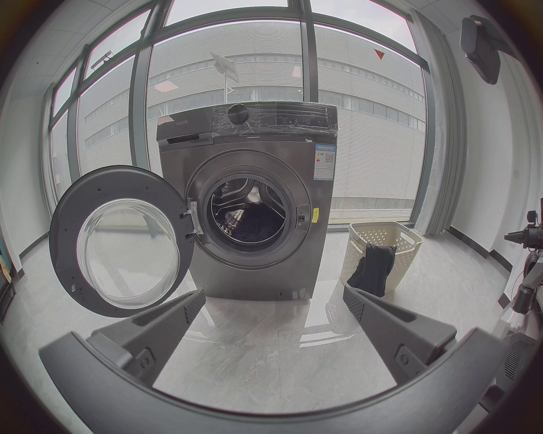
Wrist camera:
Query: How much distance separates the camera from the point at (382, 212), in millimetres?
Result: Approximately 1373 mm.
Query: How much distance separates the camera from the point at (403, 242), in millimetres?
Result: Approximately 667 mm.
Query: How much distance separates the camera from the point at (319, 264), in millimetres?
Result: Approximately 584 mm.
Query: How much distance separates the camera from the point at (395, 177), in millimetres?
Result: Approximately 1216 mm.
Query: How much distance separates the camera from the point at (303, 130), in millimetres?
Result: Approximately 378 mm.
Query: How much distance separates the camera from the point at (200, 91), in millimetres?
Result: Approximately 881 mm.
